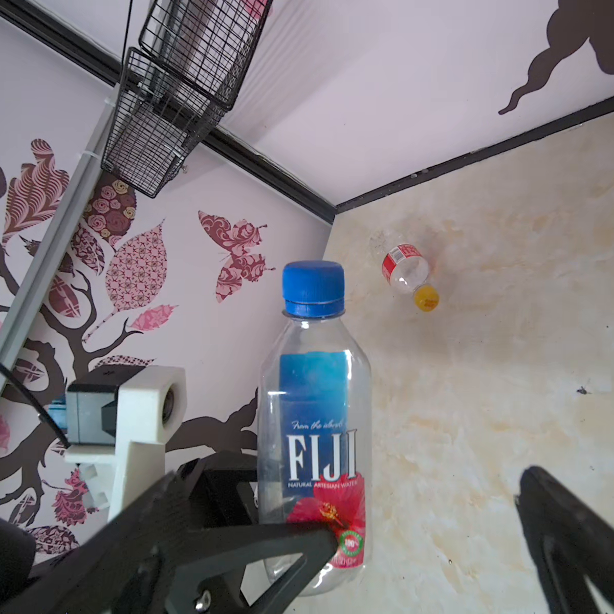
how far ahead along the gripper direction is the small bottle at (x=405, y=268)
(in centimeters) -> Around 38 centimeters
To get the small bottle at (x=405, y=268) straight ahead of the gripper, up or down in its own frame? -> Down
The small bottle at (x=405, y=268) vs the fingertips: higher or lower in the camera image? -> Higher
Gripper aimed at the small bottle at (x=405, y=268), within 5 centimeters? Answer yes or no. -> No
